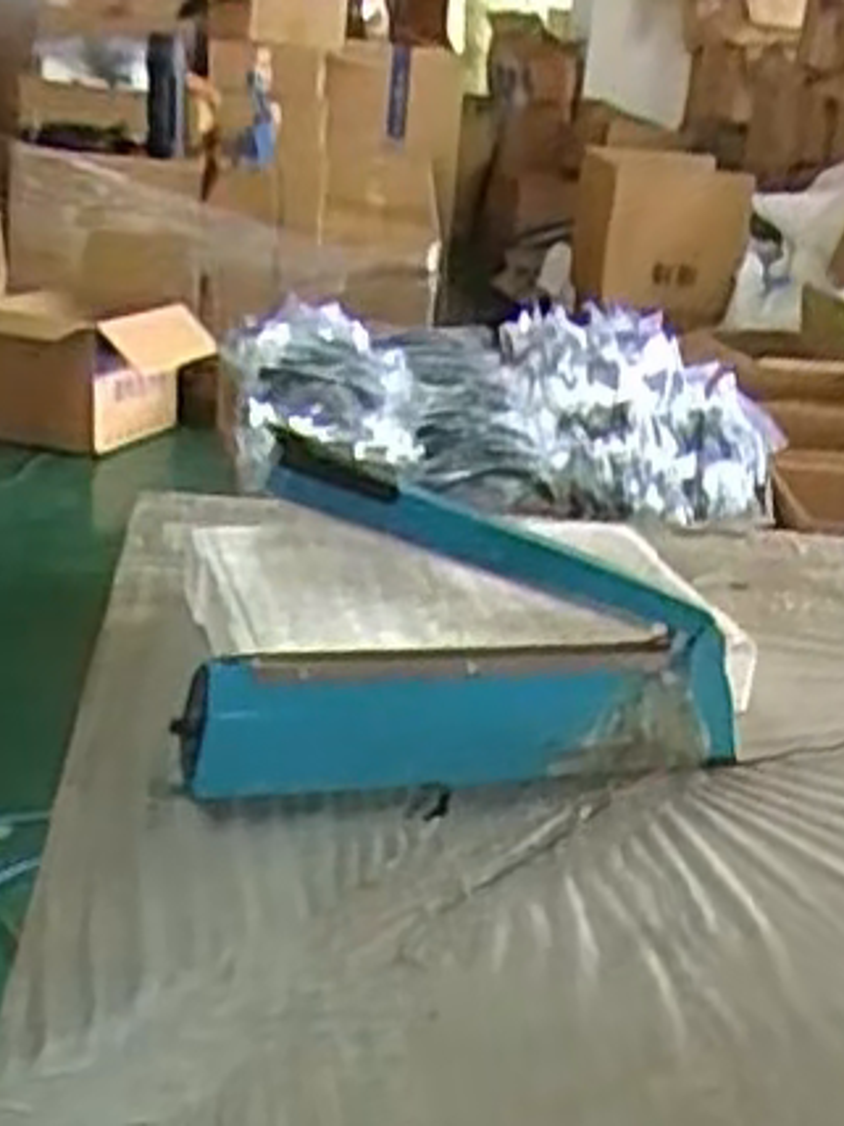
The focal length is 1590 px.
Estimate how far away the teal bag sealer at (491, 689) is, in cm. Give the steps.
Edge pixels: (171, 725), (739, 725)
Real span ≈ 38.2 cm
Span in pixels = 739 - 171 = 568 px
Depth = focal length × real span / span in pixels = 1590 × 38.2 / 568 = 106.9 cm
